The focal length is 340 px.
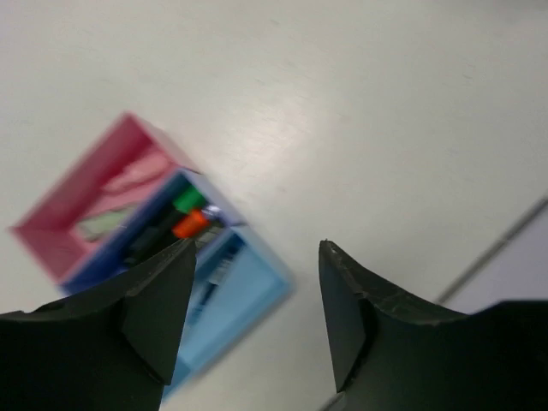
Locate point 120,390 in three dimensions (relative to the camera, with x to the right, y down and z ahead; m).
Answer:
(-0.034, 0.042, 0.077)

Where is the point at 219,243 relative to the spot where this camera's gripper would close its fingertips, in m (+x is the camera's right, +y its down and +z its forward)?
(-0.040, 0.016, 0.171)

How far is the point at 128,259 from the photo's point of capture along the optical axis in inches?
14.18

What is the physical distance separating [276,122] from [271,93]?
0.106ft

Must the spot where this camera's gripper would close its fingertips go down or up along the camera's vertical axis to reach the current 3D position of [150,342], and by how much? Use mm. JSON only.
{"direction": "down", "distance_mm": 21}

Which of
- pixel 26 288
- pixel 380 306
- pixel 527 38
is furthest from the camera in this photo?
pixel 26 288

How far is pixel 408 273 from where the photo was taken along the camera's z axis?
0.36 metres

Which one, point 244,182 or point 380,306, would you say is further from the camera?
point 244,182

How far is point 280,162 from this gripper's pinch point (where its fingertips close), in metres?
0.23

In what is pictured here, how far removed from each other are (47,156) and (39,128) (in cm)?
3.3

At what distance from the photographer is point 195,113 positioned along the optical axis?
373 mm

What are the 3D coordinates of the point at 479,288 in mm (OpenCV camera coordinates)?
(224, 85, 351)

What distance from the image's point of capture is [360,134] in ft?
1.19

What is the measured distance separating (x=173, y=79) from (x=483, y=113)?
0.34 metres

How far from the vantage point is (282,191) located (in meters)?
0.37

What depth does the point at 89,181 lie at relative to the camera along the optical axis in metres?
0.37

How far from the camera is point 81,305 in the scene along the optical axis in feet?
0.25

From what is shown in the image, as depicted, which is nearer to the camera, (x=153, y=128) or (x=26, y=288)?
(x=153, y=128)

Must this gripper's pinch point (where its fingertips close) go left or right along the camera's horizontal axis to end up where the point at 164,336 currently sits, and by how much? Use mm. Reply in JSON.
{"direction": "left", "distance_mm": 27}

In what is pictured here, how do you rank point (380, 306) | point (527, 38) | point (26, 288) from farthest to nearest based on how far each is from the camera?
point (26, 288), point (527, 38), point (380, 306)

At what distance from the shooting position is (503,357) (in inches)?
1.43

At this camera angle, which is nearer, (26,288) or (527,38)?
(527,38)

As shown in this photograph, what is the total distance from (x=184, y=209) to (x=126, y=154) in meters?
0.10

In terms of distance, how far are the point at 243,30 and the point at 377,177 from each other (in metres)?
0.22

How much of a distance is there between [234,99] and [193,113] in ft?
0.15

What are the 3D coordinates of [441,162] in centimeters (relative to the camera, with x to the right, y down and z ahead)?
(18.5, -5.0, 35.6)

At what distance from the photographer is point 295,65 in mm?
366
